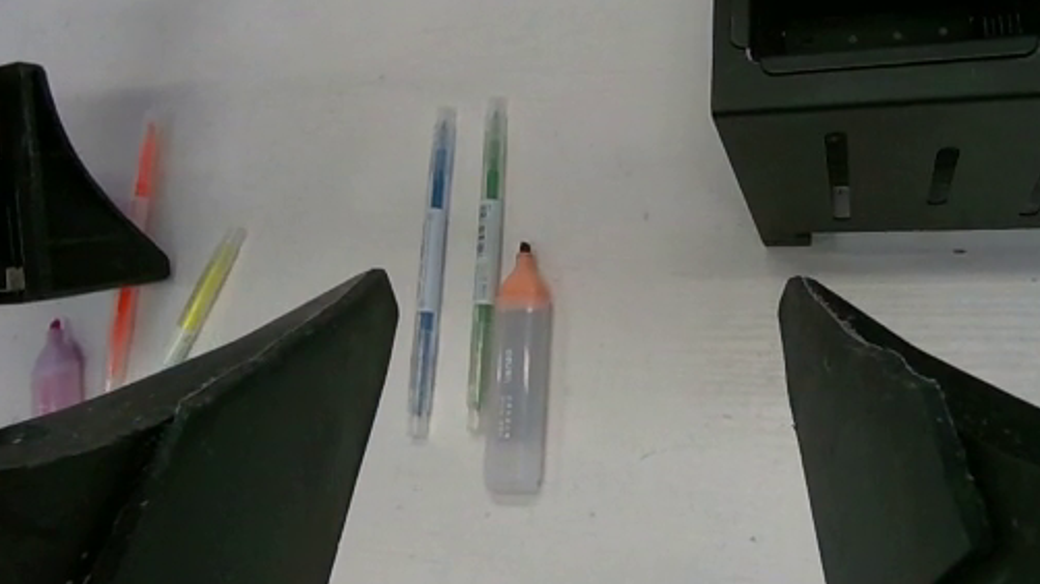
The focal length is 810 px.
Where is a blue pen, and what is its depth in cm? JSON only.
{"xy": [442, 146], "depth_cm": 39.5}
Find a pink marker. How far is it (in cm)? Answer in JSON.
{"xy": [61, 367], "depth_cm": 40.3}
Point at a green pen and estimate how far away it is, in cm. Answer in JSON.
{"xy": [498, 119], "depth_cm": 39.1}
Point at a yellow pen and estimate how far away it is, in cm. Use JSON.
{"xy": [212, 280], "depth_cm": 40.4}
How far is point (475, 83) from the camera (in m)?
0.402
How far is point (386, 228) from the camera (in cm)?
38.8
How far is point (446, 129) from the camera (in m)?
0.397
